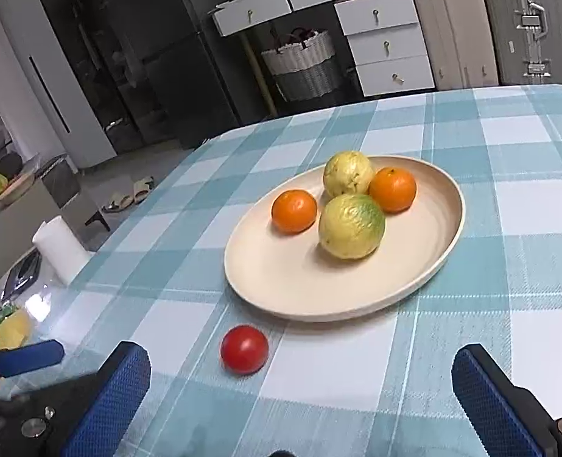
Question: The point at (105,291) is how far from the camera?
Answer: 41.7 cm

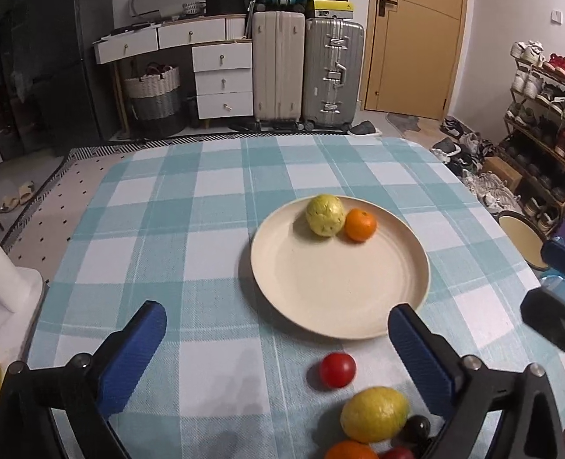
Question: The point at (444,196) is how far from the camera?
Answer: 45.6 cm

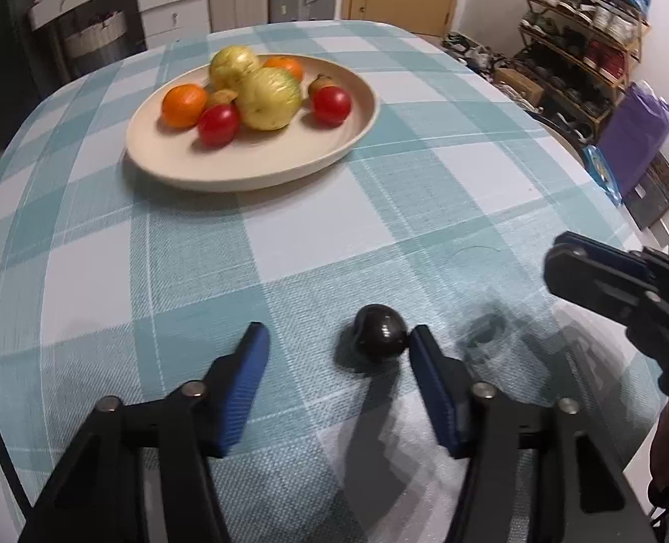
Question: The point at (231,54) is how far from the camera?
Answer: 22.1 cm

